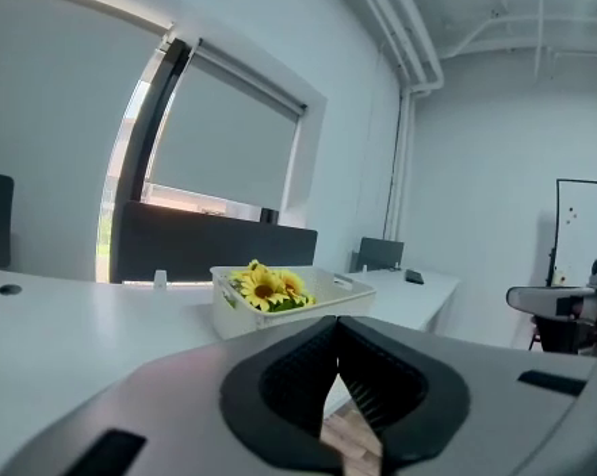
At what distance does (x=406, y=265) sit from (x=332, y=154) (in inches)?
55.68

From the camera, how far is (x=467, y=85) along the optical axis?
1.386 meters

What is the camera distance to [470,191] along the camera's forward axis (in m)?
1.466

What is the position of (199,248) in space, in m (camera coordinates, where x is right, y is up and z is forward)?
(-0.325, -0.036, 0.661)

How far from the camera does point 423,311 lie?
0.714 meters

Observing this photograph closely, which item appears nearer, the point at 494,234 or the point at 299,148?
the point at 299,148

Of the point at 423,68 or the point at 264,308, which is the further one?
the point at 423,68

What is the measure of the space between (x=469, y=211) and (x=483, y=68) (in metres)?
1.724

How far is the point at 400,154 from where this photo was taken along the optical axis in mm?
1711

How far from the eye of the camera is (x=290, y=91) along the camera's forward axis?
0.989 meters

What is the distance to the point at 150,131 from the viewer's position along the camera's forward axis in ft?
2.355

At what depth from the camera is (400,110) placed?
1712 mm

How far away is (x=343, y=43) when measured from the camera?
100.9cm

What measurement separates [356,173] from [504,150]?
154.3cm

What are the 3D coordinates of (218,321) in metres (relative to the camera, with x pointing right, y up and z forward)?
(-0.176, -0.181, 0.431)

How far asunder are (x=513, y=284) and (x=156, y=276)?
238.5 centimetres

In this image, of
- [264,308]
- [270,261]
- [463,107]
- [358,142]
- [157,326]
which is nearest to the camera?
[264,308]

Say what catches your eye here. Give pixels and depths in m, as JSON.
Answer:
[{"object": "flowers", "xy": [270, 288], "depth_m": 0.405}]
